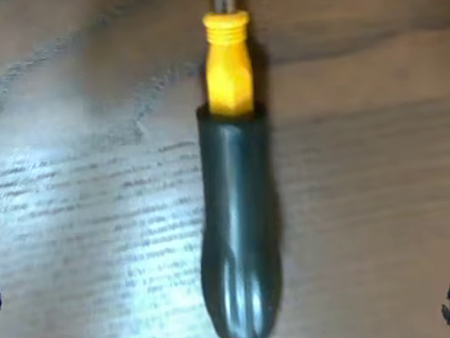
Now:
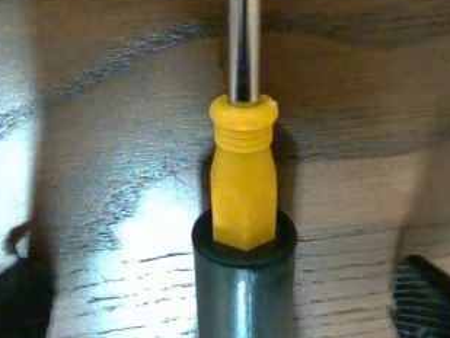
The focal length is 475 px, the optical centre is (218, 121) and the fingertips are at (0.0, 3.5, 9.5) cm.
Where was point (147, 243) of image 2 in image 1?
[164, 135]
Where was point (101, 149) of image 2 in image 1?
[128, 63]
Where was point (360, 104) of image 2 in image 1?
[307, 19]
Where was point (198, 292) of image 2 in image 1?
[201, 156]
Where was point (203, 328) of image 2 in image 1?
[206, 183]
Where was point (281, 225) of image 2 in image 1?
[258, 105]
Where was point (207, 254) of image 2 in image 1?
[206, 122]
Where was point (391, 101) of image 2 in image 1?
[327, 16]
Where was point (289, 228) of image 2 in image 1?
[264, 112]
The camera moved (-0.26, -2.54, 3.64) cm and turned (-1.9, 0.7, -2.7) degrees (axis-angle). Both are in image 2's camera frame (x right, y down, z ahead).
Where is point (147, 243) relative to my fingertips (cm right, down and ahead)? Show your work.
Same point in image 1: (164, 135)
Lens distortion: small
Corrected for the turn = (164, 135) rotated by (1.9, -0.7, 2.7) degrees = (158, 117)
Parallax in y = 117 - 243 = -126 px
Pixels from centre = 117 - 121 = -4 px
Depth = (focal length × move down - pixels from centre × move ahead) / parallax = (475 × (-2.54) - (-4) × 3.64) / (-126) = (-1206.5 - (-14.56)) / (-126) = -1191.94 / (-126) = 9.5 cm
Right of the camera = (x - centre x) × depth / focal length = (147 - 218) × 9.5 / 475 = -1.4 cm
Down from the camera = (y - centre y) × depth / focal length = (243 - 121) × 9.5 / 475 = 2.4 cm
Offset = (right, down, depth) - fingertips = (-1.4, 2.4, 9.5) - (0.0, 3.5, 9.5) = (-1.4, -1.1, 0.0) cm
Would the fingertips close on that exact spot? yes
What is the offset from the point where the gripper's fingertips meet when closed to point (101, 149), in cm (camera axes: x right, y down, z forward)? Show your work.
Same point in image 1: (128, 63)
Lens distortion: small
Corrected for the turn = (128, 63) rotated by (1.9, -0.7, 2.7) degrees = (125, 42)
Parallax in y = 42 - 149 = -107 px
Pixels from centre = 42 - 121 = -79 px
Depth = (focal length × move down - pixels from centre × move ahead) / parallax = (475 × (-2.54) - (-79) × 3.64) / (-107) = (-1206.5 - (-287.56)) / (-107) = -918.94 / (-107) = 8.6 cm
Right of the camera = (x - centre x) × depth / focal length = (101 - 218) × 8.6 / 475 = -2.1 cm
Down from the camera = (y - centre y) × depth / focal length = (149 - 121) × 8.6 / 475 = 0.5 cm
Offset = (right, down, depth) - fingertips = (-2.1, 0.5, 8.6) - (0.0, 3.5, 9.5) = (-2.1, -3.0, -0.9) cm
Would the fingertips close on that exact spot? no
